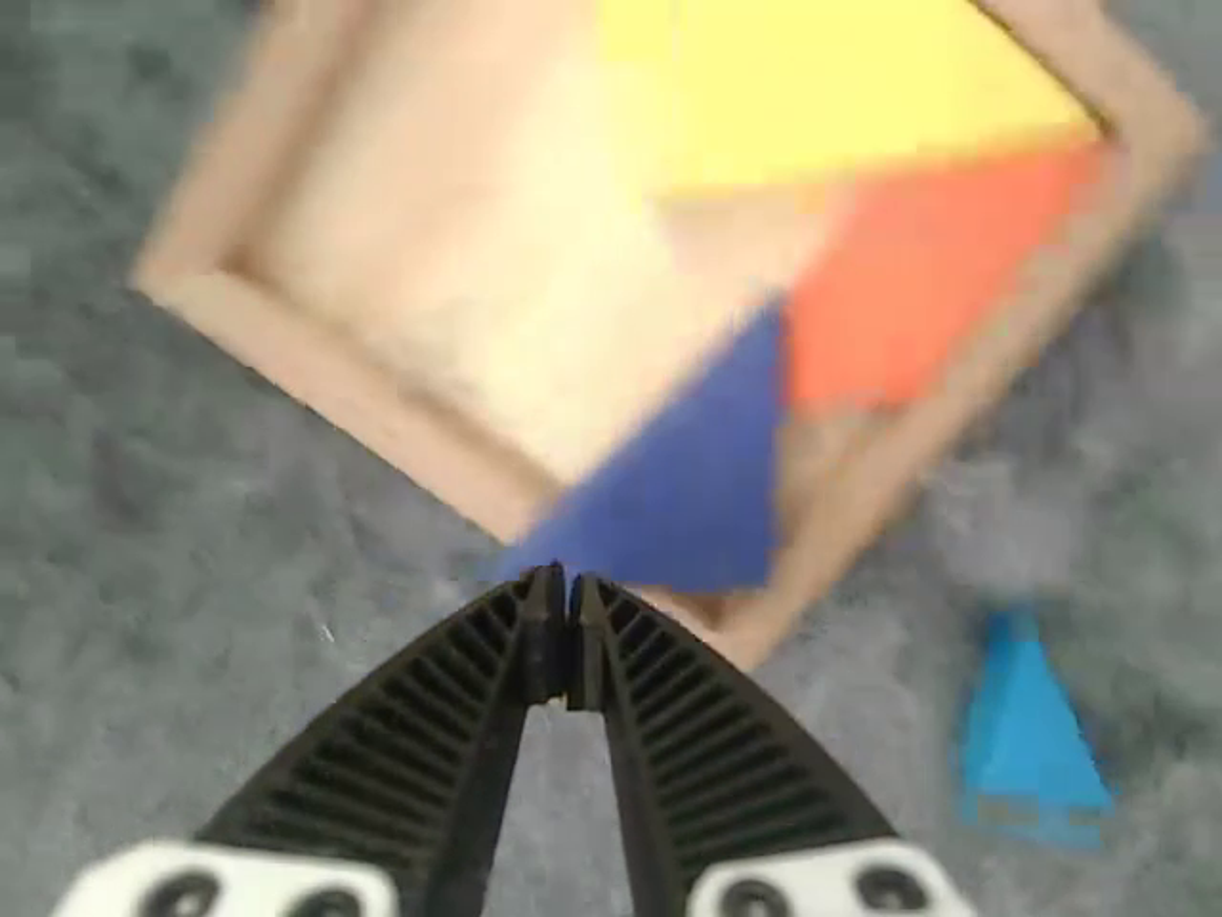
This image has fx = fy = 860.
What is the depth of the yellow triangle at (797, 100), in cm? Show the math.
True size ~ 7.1 cm
Opposite edges: (615, 100), (1075, 100)
Size in pixels = 1075 - 615 = 460 px
Distance = focal length * true size / size in pixels = 860 * 7.1 / 460 = 13.3 cm
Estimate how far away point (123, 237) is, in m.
0.145
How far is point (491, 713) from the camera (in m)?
0.098
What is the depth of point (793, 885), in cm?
7.3
